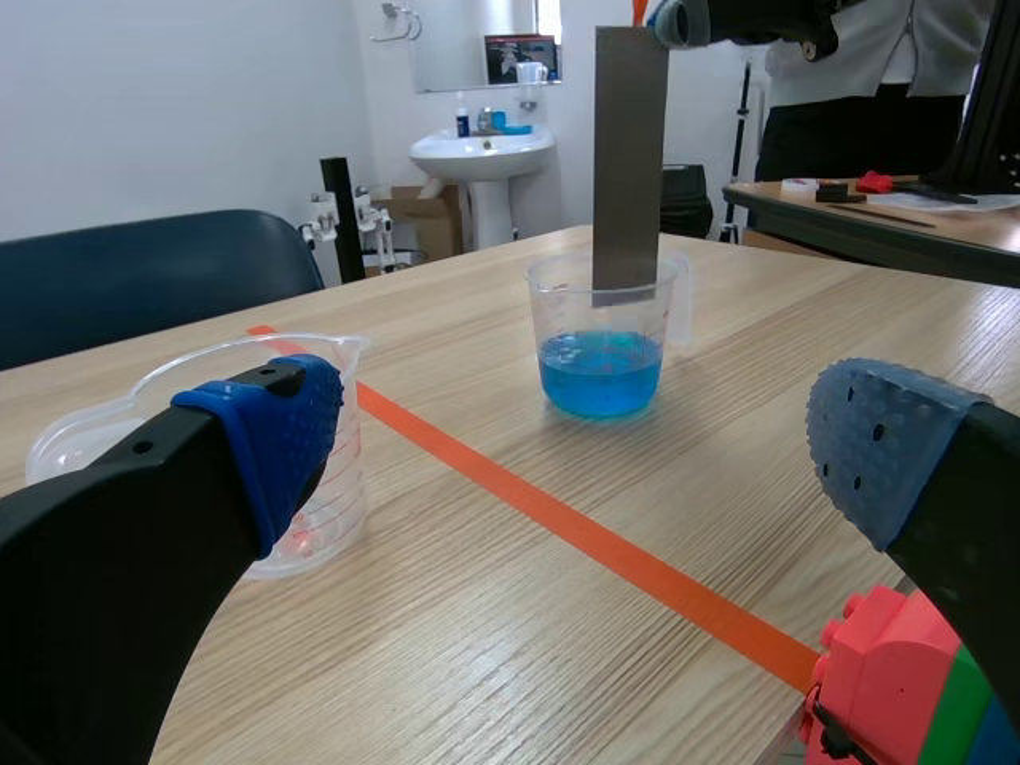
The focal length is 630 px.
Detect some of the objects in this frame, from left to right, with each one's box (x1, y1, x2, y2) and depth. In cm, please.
dark blue chair: [0, 210, 324, 370]; 66.9 cm
clear plastic measuring cup: [26, 335, 368, 579]; 28.0 cm
orange tape strip: [359, 384, 819, 693]; 22.5 cm
cardboard box: [373, 185, 464, 263]; 269.7 cm
wall mirror: [405, 0, 563, 92]; 263.4 cm
white sink: [410, 126, 556, 249]; 241.7 cm
clear plastic measuring cup: [526, 253, 692, 419]; 36.4 cm
black bag: [660, 166, 714, 239]; 246.0 cm
black tripod: [720, 61, 752, 244]; 251.6 cm
cardboard box: [741, 230, 835, 260]; 113.9 cm
red toy block: [808, 586, 961, 765]; 17.7 cm
red toy block: [856, 171, 894, 194]; 99.7 cm

